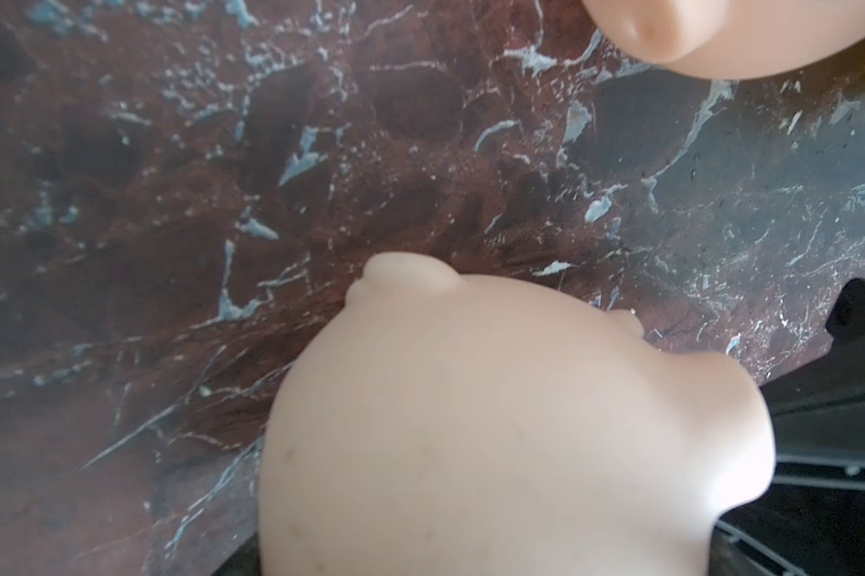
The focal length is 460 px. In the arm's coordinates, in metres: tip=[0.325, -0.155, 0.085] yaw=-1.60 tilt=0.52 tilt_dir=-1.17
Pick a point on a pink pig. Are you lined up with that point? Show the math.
Pink pig: at (485, 486)
Where the gripper would land: (480, 550)
Gap right in the image ≈ -0.007 m
Gap up in the image ≈ 0.028 m
Image right, in the arm's axes = (cos(yaw), sin(yaw)) = (cos(-1.60), sin(-1.60)) = (-0.029, -1.000)
Image up, in the arm's axes = (-sin(yaw), cos(yaw)) = (1.000, -0.029)
Move = gap right * image right + gap up * image up = -0.007 * (-0.029, -1.000) + 0.028 * (1.000, -0.029) = (0.028, 0.006) m
Target = tip + move = (0.325, -0.155) + (0.028, 0.006) = (0.353, -0.149) m
Distance to move = sqrt(0.028^2 + 0.006^2) = 0.029 m
Lined up (within 0.02 m)? 0.029 >= 0.02, so no
